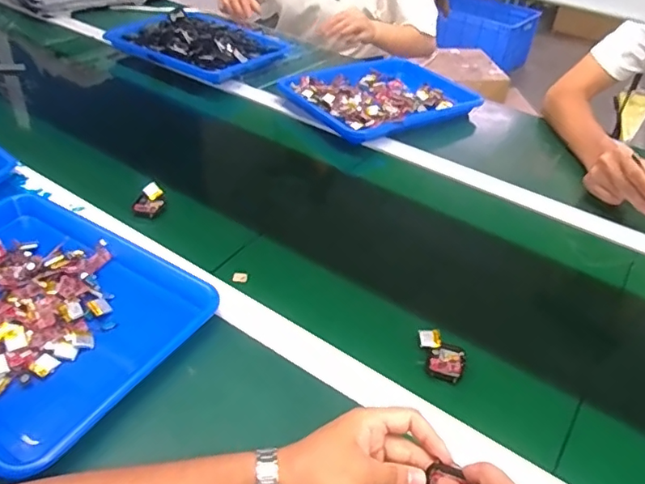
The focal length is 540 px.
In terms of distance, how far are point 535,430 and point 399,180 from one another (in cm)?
49.4

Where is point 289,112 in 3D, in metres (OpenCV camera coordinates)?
(-0.059, -0.229, 0.951)

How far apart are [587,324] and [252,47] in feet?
3.028

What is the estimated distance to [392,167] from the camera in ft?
2.915

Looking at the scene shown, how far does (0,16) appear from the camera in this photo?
4.352 feet

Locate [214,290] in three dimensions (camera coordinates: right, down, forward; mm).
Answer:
(-114, 51, 566)

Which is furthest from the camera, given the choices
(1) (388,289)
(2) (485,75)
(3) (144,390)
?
(2) (485,75)

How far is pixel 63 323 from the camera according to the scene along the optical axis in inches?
20.70

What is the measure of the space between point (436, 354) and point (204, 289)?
9.77 inches

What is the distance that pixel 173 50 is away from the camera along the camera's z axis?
102.1 centimetres

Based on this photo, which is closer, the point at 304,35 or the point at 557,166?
the point at 557,166

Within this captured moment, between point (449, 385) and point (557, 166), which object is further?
point (557, 166)

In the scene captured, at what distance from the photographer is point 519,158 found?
891mm

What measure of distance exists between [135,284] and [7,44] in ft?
3.817

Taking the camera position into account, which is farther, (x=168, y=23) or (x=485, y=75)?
(x=485, y=75)

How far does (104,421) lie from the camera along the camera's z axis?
466mm

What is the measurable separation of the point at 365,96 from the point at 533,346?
704 millimetres

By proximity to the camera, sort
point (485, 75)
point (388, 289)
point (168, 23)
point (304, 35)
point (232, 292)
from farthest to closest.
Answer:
point (485, 75), point (304, 35), point (168, 23), point (388, 289), point (232, 292)

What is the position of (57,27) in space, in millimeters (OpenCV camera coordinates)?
(-610, -494, 1238)

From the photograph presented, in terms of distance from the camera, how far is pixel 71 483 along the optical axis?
368 millimetres

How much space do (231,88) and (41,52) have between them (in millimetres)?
595

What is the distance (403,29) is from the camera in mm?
1201

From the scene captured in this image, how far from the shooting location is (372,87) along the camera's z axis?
100.2 cm
